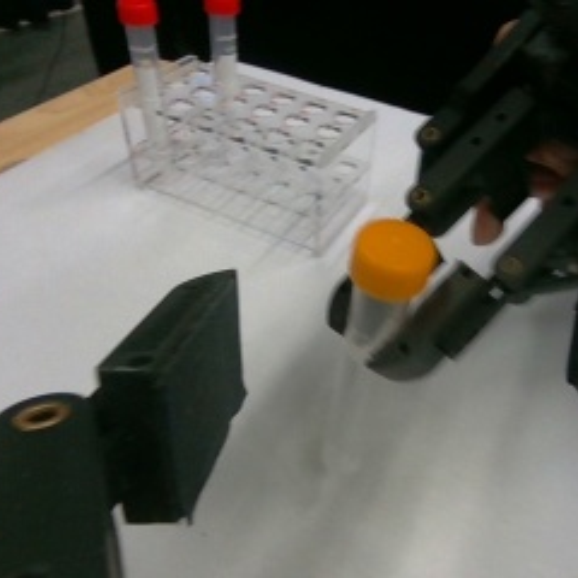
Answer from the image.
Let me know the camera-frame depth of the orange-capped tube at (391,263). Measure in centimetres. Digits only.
12.9

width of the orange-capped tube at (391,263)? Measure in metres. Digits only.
0.017

